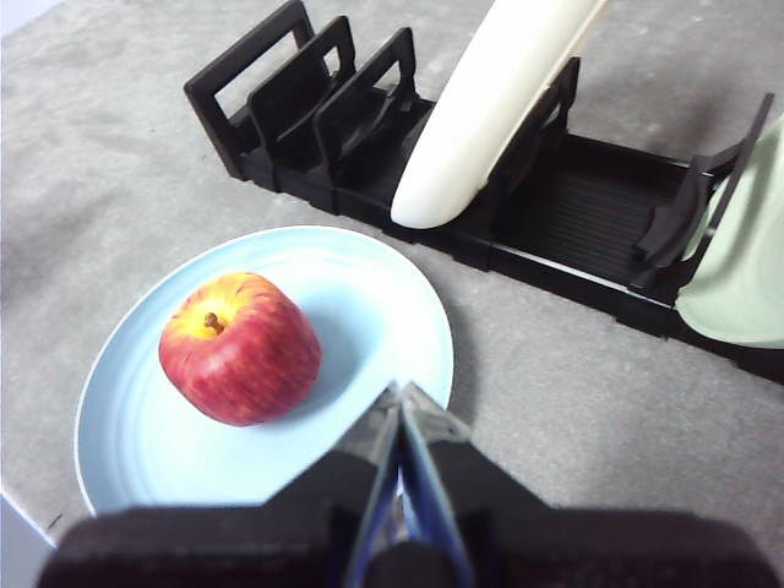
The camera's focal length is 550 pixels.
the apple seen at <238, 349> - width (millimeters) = 74
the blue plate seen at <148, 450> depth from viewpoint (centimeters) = 29.2
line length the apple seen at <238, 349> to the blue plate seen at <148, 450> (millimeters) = 97
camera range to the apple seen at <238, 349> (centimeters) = 24.3
